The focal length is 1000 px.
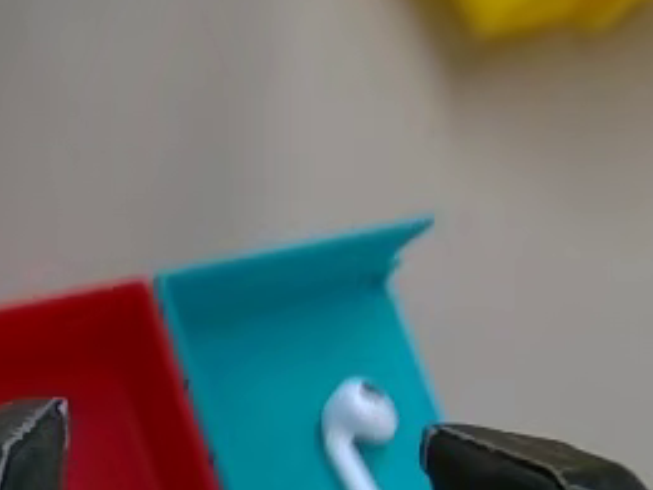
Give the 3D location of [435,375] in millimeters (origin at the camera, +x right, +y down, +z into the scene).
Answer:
(27, 33, 255)

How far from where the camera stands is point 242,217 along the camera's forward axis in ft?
0.828

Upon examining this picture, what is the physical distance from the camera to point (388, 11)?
0.994 feet

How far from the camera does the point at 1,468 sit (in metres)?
0.072

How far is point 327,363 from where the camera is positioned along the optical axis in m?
0.237

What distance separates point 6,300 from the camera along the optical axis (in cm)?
21.7

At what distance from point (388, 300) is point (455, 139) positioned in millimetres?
63

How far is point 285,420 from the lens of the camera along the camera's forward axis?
22.7 centimetres

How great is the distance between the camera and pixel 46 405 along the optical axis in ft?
0.308

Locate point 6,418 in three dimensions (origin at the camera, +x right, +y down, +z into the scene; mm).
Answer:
(-28, 15, 84)

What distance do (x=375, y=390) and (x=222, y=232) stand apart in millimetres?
54

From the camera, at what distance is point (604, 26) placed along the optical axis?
33.9 centimetres

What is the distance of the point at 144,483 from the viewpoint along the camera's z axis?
0.207m

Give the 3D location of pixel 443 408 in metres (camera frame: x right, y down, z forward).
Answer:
(0.029, 0.041, 0.252)
